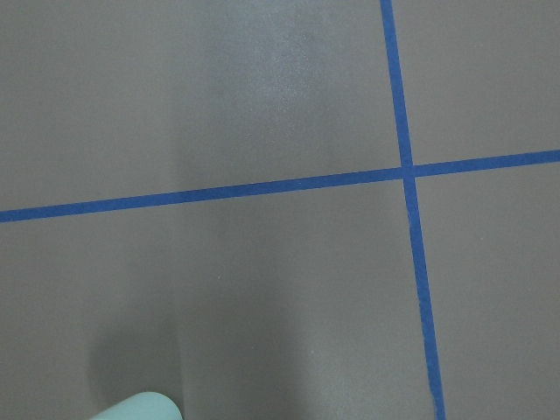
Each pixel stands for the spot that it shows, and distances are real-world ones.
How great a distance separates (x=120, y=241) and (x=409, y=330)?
0.255 meters

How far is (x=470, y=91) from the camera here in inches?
13.62

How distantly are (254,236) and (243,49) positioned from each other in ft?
0.547

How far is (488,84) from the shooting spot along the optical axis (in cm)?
34.6

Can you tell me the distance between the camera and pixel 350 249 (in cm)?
33.9

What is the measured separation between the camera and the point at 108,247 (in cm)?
34.9

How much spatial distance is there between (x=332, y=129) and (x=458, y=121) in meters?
0.108

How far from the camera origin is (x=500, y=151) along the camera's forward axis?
0.341 metres

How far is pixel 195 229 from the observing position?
347 millimetres

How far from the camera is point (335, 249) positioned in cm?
34.0

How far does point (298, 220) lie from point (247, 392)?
14.8cm

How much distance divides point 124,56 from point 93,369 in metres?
0.275

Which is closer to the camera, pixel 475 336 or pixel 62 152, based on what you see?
pixel 475 336

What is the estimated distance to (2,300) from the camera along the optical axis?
13.70 inches

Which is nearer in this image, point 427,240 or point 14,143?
point 427,240

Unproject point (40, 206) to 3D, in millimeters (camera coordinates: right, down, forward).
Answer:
(-211, -1, 354)

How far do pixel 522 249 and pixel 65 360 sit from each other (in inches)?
15.52

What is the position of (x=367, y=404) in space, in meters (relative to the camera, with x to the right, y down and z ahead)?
(0.071, 0.160, 0.328)

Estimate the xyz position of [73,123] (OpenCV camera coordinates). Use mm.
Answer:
(-184, -76, 360)

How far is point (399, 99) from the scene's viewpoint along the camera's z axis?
1.143 feet
